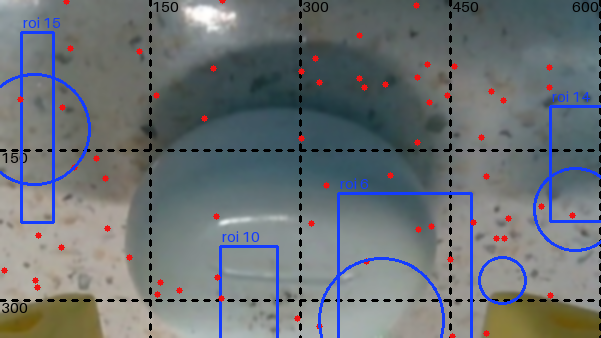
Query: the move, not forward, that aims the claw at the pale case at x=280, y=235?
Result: Roughly 0.2 centimeters left and 2.0 centimeters up.
